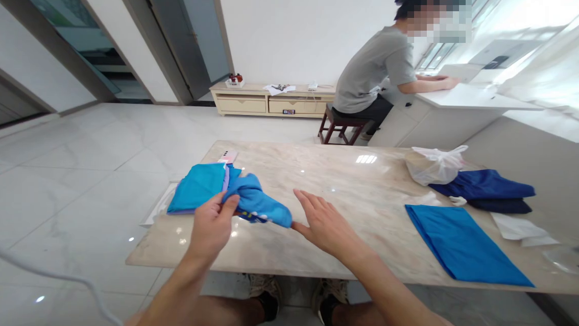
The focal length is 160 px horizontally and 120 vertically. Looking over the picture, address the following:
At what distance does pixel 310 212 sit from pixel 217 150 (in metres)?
0.672

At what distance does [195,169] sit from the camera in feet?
2.002

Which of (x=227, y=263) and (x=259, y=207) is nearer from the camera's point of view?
(x=259, y=207)

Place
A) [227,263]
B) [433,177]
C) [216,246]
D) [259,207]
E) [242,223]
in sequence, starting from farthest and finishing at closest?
[433,177] > [242,223] > [227,263] > [259,207] > [216,246]

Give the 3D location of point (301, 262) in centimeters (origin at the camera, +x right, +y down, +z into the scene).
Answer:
(2.9, 35.4, 44.7)

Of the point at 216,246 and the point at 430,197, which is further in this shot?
the point at 430,197

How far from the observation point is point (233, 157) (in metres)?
0.744

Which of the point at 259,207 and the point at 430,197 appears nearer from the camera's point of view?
the point at 259,207

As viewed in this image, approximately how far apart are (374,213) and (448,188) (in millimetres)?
359

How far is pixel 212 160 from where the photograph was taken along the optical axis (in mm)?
740

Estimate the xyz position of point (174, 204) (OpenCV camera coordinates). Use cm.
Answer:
(-37.9, 18.2, 50.8)

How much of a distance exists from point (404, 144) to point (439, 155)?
1.594 ft

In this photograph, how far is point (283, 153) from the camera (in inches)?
32.10

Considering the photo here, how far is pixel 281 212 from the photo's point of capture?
0.341m

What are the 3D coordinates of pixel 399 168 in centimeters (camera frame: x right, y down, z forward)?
(50.8, 3.1, 77.2)

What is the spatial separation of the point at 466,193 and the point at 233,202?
833 mm

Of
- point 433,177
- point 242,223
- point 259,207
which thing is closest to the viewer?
point 259,207

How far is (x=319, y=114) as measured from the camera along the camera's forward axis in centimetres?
200.1

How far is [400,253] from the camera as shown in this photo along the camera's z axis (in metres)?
0.483

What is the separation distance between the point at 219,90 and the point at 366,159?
1.874 m

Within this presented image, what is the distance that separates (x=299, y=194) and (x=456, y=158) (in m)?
0.684

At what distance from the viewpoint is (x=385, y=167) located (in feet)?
2.515

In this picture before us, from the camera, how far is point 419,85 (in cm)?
88.3
